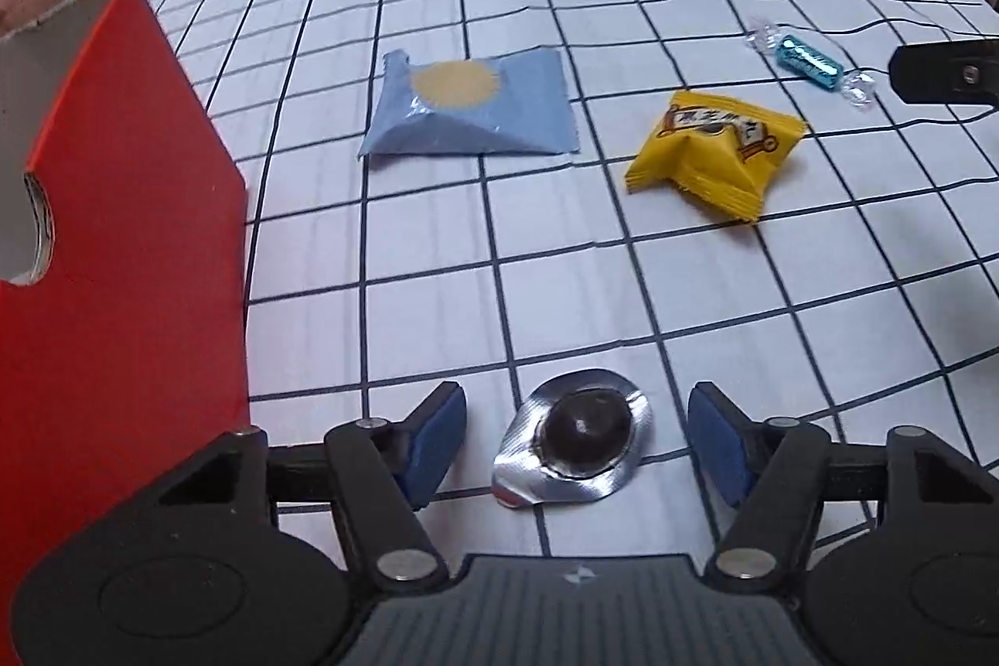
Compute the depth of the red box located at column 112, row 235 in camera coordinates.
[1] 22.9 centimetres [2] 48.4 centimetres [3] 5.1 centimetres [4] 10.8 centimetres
[4]
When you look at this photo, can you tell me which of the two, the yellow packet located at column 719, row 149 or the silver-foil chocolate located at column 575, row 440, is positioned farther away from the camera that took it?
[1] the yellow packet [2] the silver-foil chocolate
[1]
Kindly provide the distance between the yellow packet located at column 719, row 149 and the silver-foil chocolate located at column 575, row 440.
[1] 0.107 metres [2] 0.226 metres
[1]
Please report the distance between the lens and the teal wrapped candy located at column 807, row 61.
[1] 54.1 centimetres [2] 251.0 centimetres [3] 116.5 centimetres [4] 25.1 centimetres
[4]
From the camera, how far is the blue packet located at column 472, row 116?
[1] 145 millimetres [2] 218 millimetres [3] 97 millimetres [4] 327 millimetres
[2]
